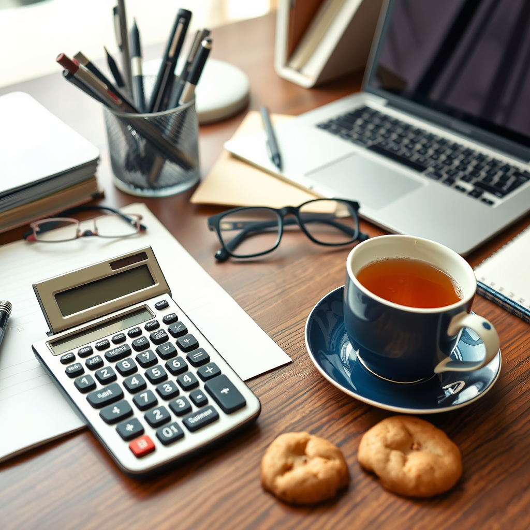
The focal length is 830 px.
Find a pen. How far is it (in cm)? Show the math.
Position in the image: (169, 62)
Edges: (155, 112), (186, 9)
Apparent size = sqrt((186 - 155)^2 + (112 - 9)^2) = 108 px
Physical size: about 10.2 cm
Depth = focal length * physical size / apparent size = 830 * 10.2 / 108 = 78.4 cm
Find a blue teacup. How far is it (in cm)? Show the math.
Position in the image: (406, 325)
Edges: (349, 253), (467, 371)
Apparent size = sqrt((467 - 349)^2 + (371 - 253)^2) = 167 px
Physical size: about 11.4 cm
Depth = focal length * physical size / apparent size = 830 * 11.4 / 167 = 56.7 cm
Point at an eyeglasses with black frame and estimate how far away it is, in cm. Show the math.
Position in the image: (273, 224)
Edges: (211, 230), (357, 218)
Apparent size = sqrt((357 - 211)^2 + (230 - 218)^2) = 146 px
Physical size: about 13.6 cm
Depth = focal length * physical size / apparent size = 830 * 13.6 / 146 = 77.3 cm
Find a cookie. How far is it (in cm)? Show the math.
Position in the image: (410, 456)
Edges: (361, 439), (461, 474)
Apparent size = sqrt((461 - 361)^2 + (474 - 439)^2) = 106 px
Physical size: about 6.9 cm
Depth = focal length * physical size / apparent size = 830 * 6.9 / 106 = 54.0 cm
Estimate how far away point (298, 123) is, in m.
0.91
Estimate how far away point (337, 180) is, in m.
0.82
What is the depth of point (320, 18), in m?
1.01
